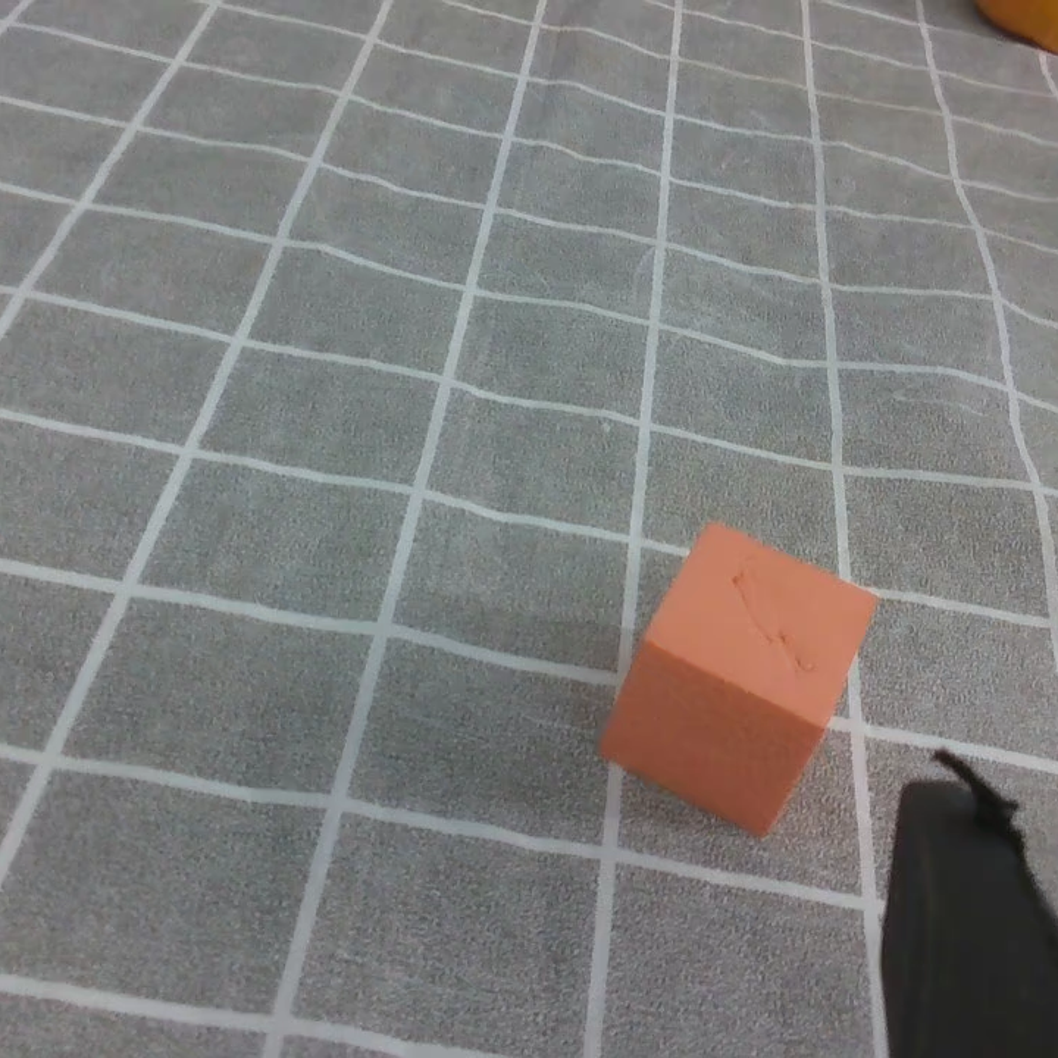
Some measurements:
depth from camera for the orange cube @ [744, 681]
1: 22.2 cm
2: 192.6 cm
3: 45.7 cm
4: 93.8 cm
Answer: 1
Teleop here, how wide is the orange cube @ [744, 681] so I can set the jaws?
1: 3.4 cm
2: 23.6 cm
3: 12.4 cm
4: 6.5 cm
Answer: 1
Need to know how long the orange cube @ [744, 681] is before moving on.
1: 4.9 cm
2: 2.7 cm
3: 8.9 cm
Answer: 1
